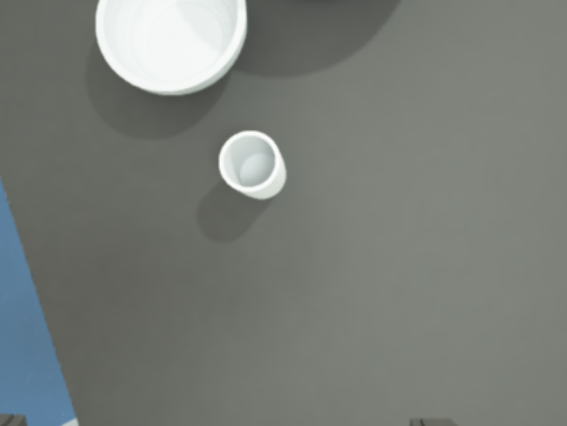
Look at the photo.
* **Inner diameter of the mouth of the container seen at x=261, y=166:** 3.1 centimeters
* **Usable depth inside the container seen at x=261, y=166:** 4.1 centimeters
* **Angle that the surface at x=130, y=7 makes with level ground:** 59 degrees
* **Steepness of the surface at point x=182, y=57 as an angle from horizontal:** 0 degrees
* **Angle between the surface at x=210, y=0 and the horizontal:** 43 degrees
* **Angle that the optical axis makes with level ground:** 80 degrees
